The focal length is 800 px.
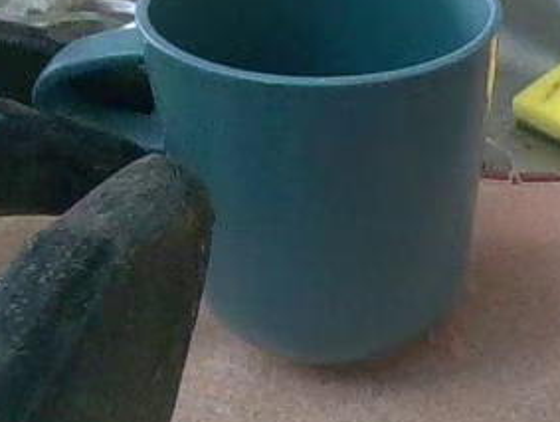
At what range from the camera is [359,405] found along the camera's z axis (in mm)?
211

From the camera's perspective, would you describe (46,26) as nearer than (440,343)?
No

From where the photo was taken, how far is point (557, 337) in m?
0.22

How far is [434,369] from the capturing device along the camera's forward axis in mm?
217

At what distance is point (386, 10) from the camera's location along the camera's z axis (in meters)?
0.22

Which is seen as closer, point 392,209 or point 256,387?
point 392,209

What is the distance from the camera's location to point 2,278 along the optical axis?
73 millimetres

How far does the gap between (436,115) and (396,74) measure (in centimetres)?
1.7

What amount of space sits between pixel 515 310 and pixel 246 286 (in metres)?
0.09

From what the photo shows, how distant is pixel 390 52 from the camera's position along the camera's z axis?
0.23 m

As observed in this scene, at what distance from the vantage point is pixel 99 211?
8.5 centimetres

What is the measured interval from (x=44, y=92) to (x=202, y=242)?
117 millimetres

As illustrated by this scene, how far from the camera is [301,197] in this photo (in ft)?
0.56

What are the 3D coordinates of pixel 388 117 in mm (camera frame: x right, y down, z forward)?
(22, -19, 161)

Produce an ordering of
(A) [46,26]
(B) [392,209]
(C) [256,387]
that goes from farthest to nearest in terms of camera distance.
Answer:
(A) [46,26] → (C) [256,387] → (B) [392,209]

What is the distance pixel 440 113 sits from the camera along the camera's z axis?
0.549 ft

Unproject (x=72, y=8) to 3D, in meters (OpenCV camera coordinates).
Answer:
(-0.095, -0.095, 0.386)

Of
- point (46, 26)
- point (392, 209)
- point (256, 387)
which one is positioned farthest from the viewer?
point (46, 26)

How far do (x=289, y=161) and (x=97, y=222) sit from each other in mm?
87

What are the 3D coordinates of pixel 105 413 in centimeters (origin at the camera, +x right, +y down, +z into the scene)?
(-1.4, 1.7, 7.2)

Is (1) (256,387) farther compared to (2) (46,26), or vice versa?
(2) (46,26)

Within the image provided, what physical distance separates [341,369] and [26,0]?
250 millimetres

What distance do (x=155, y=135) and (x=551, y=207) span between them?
5.56 inches
